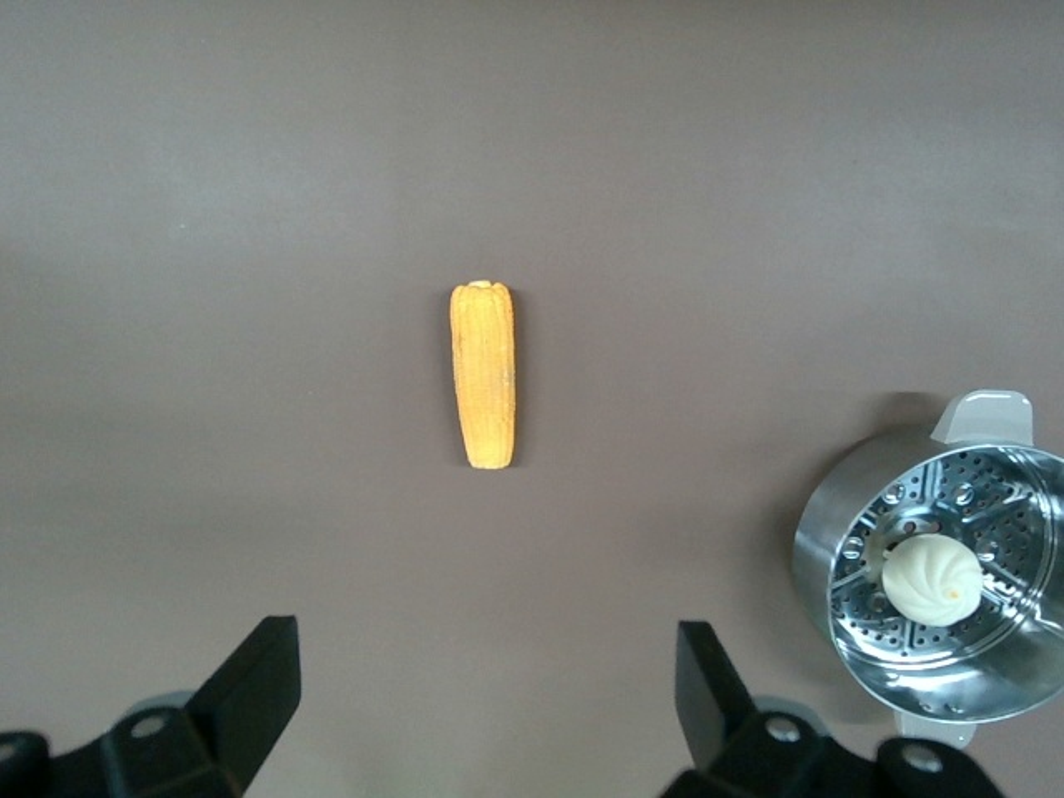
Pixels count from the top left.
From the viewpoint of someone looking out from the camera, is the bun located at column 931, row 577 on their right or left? right
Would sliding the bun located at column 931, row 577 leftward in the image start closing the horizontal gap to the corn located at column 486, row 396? yes
